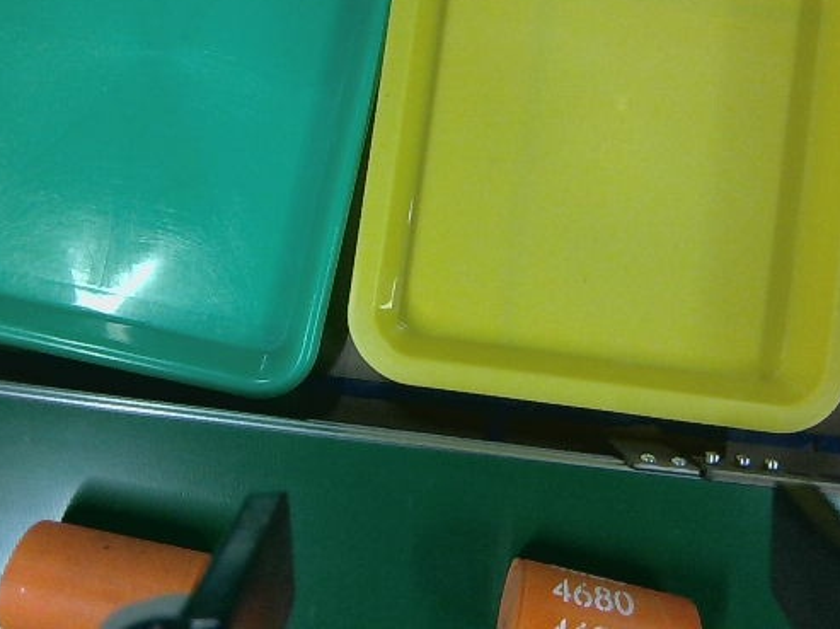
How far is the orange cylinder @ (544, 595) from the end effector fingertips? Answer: around 0.21 m
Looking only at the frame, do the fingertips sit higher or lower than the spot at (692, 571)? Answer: higher
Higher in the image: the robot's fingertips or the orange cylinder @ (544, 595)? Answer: the robot's fingertips
